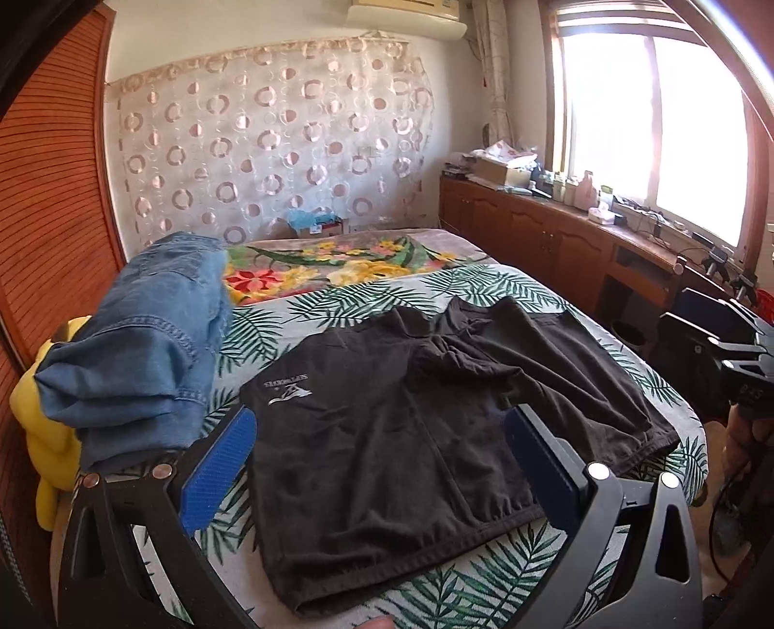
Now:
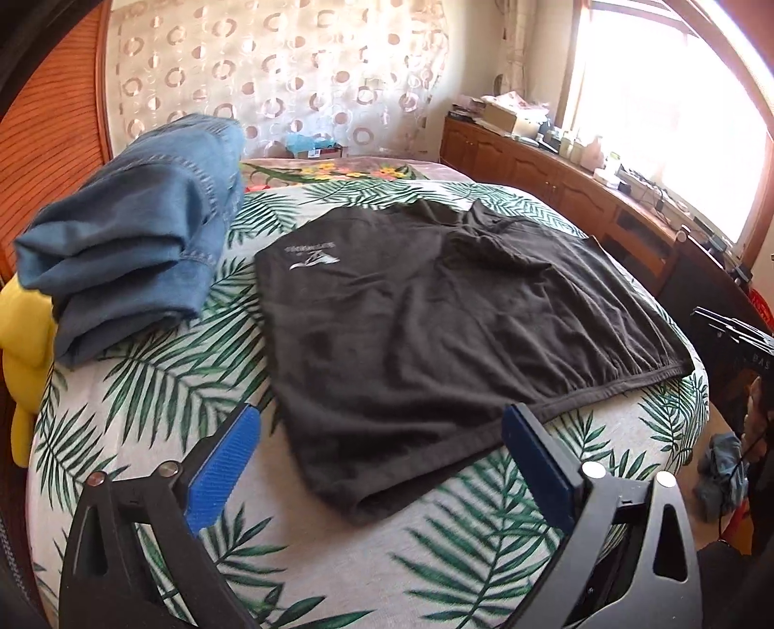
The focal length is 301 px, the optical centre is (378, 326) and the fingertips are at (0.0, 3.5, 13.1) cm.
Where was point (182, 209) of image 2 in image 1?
[166, 368]
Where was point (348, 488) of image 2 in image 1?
[295, 595]
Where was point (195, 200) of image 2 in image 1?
[177, 357]
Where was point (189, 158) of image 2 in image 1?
[166, 317]
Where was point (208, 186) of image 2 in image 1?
[186, 342]
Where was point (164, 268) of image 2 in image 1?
[160, 415]
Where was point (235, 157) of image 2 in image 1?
[212, 293]
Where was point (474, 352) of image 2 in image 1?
[422, 484]
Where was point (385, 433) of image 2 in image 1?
[330, 560]
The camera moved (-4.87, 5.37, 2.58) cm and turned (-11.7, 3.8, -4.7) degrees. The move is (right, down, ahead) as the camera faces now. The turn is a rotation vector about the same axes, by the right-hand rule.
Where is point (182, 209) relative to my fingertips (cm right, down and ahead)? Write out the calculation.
In image 1: (166, 368)
Lens distortion: too large to triangulate
Depth ≈ 14.5 cm
Right of the camera ≈ -12.1 cm
Down from the camera ≈ -7.2 cm
From the fingertips = (right, down, depth) - fingertips = (-12.1, -7.2, 14.5) - (0.0, 3.5, 13.1) = (-12.1, -10.7, 1.4) cm
Between the fingers? no
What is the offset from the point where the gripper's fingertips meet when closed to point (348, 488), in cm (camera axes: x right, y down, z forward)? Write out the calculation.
In image 1: (295, 595)
Lens distortion: too large to triangulate
Depth ≈ 11.6 cm
Right of the camera ≈ -1.3 cm
Down from the camera ≈ 7.0 cm
From the fingertips = (right, down, depth) - fingertips = (-1.3, 7.0, 11.6) - (0.0, 3.5, 13.1) = (-1.3, 3.5, -1.5) cm
Between the fingers? no
